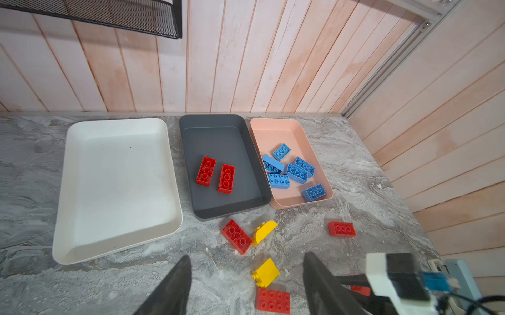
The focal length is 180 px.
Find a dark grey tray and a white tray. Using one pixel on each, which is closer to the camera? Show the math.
Dark grey tray: pixel (218, 136), depth ≈ 51.7 cm
White tray: pixel (117, 177), depth ≈ 37.9 cm
Compare the depths: 37.9 < 51.7
Closer to the camera: white tray
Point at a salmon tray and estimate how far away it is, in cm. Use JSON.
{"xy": [276, 133], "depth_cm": 59.6}
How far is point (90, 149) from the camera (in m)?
0.393
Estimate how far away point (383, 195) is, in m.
0.598
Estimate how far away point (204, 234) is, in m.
0.374
